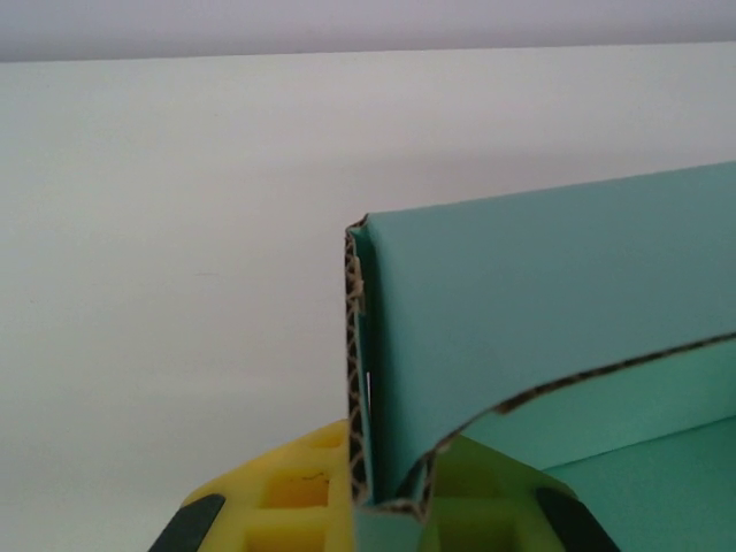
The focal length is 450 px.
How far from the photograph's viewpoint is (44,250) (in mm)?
343

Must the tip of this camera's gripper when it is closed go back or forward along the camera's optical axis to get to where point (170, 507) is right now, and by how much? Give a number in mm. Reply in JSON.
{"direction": "forward", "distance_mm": 168}

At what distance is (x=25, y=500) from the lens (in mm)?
262

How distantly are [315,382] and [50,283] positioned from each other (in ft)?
0.698

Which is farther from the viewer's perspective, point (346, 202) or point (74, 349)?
point (346, 202)

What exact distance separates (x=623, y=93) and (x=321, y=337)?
0.373 m

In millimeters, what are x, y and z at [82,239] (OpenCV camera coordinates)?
(-219, -28, 348)

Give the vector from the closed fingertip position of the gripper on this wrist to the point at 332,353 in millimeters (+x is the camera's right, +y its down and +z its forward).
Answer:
(-23, 18, 213)

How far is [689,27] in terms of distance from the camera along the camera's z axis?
0.475m

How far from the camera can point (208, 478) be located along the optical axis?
0.882 ft

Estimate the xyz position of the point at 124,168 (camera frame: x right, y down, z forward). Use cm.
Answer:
(-20.4, -9.2, 38.2)

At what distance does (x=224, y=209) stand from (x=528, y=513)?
0.343m

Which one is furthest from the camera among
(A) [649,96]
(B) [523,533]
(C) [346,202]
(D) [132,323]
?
(A) [649,96]

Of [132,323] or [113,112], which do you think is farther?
[113,112]

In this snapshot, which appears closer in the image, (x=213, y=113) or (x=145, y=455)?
(x=145, y=455)

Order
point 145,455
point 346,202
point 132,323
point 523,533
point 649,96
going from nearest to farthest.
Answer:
point 523,533 → point 145,455 → point 132,323 → point 346,202 → point 649,96

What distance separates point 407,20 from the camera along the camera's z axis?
18.32 inches

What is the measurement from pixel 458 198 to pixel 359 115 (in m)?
0.124

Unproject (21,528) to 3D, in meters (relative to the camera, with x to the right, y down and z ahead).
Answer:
(-0.196, 0.144, 0.256)

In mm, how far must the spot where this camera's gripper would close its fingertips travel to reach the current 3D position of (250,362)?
226

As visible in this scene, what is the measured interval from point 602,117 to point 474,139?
0.412ft

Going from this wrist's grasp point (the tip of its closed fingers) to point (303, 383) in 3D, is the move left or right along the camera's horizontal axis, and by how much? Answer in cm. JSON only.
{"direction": "left", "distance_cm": 4.2}

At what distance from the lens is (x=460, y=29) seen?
47.0cm

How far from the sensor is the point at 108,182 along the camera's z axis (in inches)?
14.75

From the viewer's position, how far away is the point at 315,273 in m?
0.336

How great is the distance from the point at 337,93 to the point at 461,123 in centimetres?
12.0

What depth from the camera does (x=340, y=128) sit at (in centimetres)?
40.5
